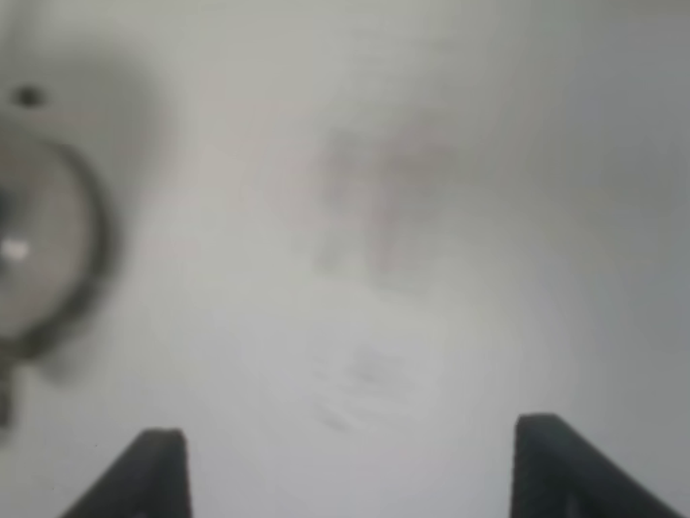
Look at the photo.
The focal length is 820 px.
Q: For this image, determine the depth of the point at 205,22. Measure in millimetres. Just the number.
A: 340
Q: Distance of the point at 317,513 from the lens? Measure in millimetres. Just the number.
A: 326
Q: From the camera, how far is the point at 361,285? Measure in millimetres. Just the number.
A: 337
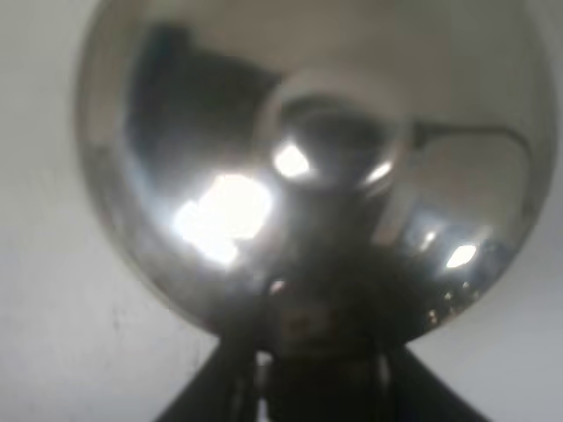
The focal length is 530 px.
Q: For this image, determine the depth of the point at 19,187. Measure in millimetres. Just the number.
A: 170
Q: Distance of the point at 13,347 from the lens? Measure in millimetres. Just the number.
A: 176
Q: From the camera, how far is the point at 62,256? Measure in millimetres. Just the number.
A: 173
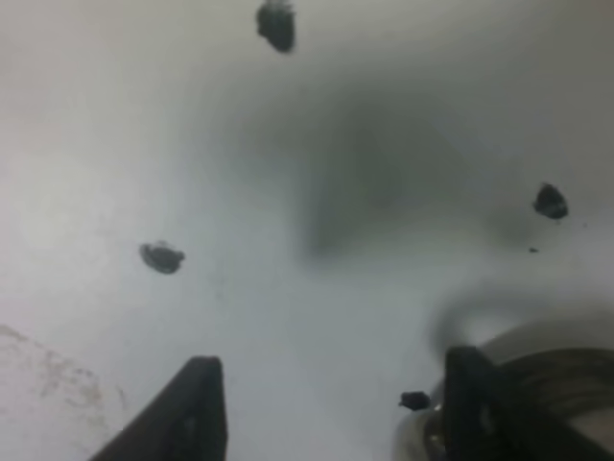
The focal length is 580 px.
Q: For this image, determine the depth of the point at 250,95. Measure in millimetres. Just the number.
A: 150
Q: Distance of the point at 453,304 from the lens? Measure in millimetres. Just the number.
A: 172
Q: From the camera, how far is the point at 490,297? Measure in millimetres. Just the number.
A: 171
